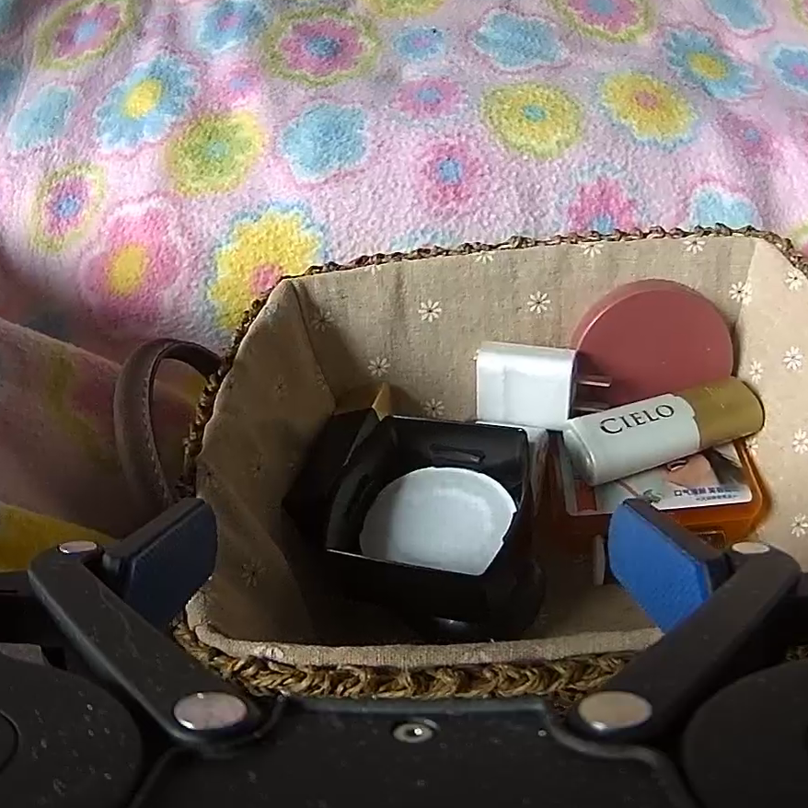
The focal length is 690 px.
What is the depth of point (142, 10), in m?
0.372
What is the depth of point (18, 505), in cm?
15.4
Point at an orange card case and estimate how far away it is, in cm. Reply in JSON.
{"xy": [703, 485], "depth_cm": 24.4}
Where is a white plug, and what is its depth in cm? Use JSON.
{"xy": [521, 380], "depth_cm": 26.4}
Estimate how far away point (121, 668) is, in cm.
6.4
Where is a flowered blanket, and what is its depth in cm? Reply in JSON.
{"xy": [409, 98], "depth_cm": 32.1}
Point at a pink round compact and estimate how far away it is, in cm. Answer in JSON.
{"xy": [653, 333], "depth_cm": 26.7}
